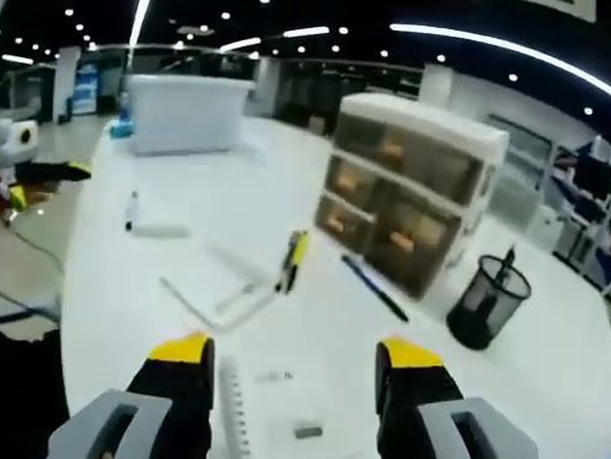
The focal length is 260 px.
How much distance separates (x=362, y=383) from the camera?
0.686 feet

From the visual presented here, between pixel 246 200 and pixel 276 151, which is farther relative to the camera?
pixel 276 151

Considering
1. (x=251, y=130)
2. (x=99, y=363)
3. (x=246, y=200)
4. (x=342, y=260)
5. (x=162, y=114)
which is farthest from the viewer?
(x=251, y=130)

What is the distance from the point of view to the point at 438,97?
418.5 centimetres

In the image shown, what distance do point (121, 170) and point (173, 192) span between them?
0.221 metres

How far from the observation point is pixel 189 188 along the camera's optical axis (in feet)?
1.644

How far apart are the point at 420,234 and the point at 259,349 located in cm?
23.0

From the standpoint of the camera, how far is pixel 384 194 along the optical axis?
0.333 m

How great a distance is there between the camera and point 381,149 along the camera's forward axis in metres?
0.320

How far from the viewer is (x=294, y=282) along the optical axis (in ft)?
1.057

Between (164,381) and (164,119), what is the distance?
76.0cm

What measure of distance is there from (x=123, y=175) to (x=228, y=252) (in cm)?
40.7

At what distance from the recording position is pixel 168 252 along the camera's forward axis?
0.318 meters

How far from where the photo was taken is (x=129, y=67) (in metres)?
4.065

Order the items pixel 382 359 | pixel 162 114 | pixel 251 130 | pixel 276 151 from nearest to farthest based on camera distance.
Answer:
pixel 382 359, pixel 162 114, pixel 276 151, pixel 251 130

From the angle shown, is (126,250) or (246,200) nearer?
(126,250)

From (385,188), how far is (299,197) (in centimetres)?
26.9

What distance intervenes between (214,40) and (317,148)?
5986mm

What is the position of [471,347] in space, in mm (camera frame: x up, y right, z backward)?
(-153, 214, -257)

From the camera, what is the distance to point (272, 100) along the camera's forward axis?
584.7 centimetres

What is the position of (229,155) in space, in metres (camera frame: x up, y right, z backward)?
(0.232, -0.238, -0.767)

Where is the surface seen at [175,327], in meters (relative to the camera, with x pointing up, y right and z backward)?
(-0.099, -0.129, -0.221)

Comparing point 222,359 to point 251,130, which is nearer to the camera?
point 222,359
